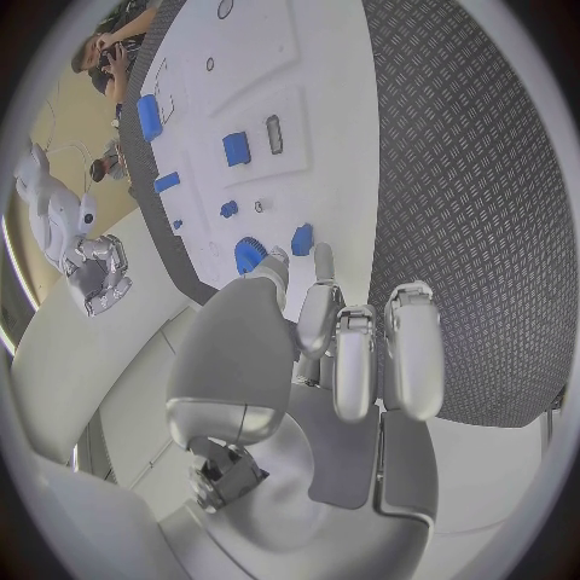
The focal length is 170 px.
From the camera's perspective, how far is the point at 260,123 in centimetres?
11.0

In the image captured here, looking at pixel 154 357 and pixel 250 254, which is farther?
pixel 154 357

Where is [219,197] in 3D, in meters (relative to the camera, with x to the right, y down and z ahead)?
(-0.090, -0.092, 0.179)

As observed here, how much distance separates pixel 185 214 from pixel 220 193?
0.112 metres

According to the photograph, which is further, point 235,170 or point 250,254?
point 250,254

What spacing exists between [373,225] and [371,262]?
0.027 metres

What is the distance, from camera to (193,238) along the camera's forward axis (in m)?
0.261

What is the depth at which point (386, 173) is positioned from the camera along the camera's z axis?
97mm

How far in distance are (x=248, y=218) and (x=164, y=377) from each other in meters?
1.210

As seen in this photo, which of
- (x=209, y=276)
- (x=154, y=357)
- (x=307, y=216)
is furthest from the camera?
(x=154, y=357)

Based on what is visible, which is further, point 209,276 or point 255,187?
point 209,276

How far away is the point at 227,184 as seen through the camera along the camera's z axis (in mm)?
161

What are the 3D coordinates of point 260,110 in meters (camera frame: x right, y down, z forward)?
(-0.027, -0.119, 0.103)

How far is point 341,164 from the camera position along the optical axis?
0.103 m

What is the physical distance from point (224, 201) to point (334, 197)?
132 millimetres

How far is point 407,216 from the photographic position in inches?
4.07

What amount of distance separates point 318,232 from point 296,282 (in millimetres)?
59

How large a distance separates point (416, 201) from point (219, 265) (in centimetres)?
27.0

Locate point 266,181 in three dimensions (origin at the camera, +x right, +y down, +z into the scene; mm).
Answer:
(-24, -81, 139)

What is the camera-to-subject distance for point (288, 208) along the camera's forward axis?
144 mm

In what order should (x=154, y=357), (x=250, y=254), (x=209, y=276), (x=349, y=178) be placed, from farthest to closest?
(x=154, y=357) → (x=209, y=276) → (x=250, y=254) → (x=349, y=178)

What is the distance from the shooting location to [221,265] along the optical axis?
0.255 meters

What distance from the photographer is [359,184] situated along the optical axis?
0.105m
